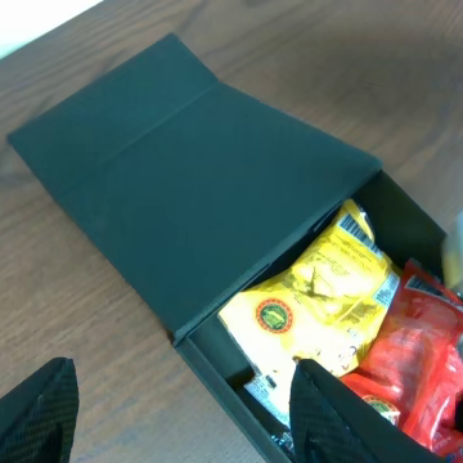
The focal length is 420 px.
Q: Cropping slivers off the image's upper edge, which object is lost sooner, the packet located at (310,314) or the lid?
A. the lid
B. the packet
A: A
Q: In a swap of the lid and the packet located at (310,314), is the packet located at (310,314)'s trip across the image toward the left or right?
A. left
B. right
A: A
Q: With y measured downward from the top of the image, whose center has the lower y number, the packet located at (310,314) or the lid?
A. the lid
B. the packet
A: A
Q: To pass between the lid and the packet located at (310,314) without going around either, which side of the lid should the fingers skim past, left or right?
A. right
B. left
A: A
